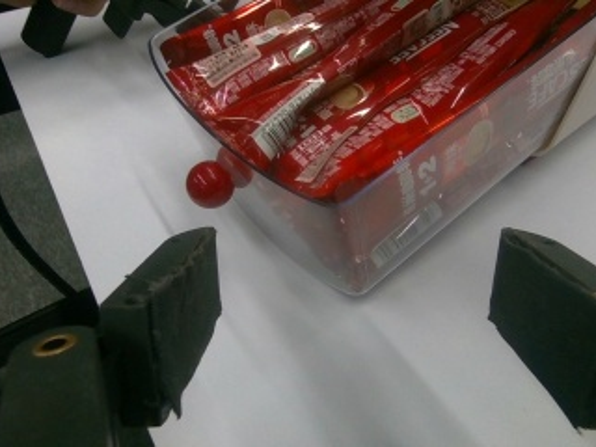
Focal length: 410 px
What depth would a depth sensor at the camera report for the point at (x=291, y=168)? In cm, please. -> Around 14.3 centimetres.
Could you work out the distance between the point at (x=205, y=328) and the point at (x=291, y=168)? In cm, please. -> Around 7.2 centimetres.
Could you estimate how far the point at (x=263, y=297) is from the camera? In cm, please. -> Around 15.5 centimetres.
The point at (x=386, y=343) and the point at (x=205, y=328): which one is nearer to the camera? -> The point at (x=205, y=328).
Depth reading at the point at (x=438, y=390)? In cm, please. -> Around 12.8 centimetres.
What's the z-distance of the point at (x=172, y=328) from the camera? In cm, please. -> Around 7.2 centimetres.
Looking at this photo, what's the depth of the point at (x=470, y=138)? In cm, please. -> Around 12.2 centimetres.
